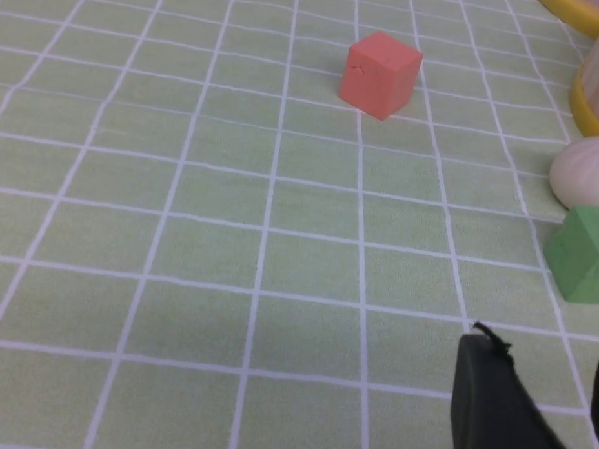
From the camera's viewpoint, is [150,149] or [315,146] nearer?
[150,149]

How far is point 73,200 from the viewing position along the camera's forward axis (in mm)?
274

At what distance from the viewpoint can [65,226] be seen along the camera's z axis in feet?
0.86

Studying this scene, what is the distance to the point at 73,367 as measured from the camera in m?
0.22

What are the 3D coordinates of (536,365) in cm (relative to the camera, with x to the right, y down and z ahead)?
(10.3, 6.1, 25.0)

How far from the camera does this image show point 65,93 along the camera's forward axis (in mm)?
331

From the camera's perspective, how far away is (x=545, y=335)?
10.35 inches

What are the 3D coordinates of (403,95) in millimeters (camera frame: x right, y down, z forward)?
(66, -82, 369)

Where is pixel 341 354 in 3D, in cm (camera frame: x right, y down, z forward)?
(1.7, 5.3, 23.7)

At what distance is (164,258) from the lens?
10.19 inches

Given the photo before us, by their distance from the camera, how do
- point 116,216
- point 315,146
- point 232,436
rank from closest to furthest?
point 232,436 → point 116,216 → point 315,146

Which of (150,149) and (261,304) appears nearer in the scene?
(261,304)

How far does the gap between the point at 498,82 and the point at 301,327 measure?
27.5 centimetres

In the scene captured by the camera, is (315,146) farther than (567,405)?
Yes

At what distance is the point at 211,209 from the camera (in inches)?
11.22

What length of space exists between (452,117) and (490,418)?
325mm

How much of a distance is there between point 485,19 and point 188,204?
350 mm

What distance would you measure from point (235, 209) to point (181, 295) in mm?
59

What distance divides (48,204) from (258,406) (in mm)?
136

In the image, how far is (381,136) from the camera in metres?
0.35

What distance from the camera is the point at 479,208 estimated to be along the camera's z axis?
319mm

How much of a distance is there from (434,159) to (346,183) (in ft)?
0.21

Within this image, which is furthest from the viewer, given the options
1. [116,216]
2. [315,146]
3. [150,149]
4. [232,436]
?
[315,146]
